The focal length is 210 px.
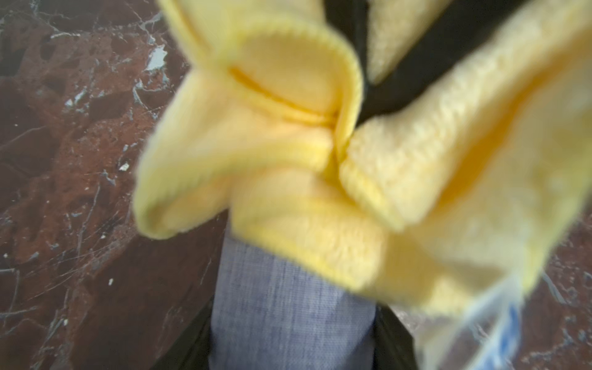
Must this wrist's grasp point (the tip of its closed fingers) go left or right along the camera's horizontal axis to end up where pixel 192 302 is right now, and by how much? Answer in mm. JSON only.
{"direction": "left", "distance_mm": 55}

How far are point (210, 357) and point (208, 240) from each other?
0.057 meters

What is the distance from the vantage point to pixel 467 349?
0.305 feet

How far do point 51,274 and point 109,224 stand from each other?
1.66 inches

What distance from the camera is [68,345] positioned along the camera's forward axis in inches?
4.45

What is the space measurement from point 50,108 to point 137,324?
0.161 meters

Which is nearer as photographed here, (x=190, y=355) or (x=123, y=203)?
(x=190, y=355)

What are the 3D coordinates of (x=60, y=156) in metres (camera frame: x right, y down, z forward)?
(-0.161, -0.018, 0.142)

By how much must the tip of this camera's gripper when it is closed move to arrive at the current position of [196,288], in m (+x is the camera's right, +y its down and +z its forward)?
(-0.054, 0.003, 0.017)

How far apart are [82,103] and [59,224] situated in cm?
8.2

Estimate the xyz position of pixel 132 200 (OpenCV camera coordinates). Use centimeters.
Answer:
(-10.1, 1.0, 12.9)

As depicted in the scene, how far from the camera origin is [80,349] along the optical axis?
11.2cm

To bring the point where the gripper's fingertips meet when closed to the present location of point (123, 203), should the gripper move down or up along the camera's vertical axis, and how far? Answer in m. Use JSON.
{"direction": "up", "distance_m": 0.039}

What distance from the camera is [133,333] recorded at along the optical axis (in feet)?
0.363

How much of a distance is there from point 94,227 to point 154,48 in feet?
0.409

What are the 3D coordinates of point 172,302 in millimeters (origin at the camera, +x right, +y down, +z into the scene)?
(-66, 60, 112)

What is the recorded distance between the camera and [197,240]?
0.118m

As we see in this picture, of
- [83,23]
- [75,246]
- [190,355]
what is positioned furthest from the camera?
[83,23]

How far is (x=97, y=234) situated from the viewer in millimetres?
126

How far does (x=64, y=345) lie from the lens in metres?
0.113

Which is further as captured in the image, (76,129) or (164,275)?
(76,129)

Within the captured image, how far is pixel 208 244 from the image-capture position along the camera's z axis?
0.117 meters

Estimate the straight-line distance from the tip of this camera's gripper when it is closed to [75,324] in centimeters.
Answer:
12.6

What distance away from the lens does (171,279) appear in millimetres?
115

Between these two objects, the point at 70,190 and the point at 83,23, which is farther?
the point at 83,23

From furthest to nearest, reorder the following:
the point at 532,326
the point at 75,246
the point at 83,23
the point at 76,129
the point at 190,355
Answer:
1. the point at 83,23
2. the point at 76,129
3. the point at 75,246
4. the point at 532,326
5. the point at 190,355

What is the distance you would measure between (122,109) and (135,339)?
0.136 meters
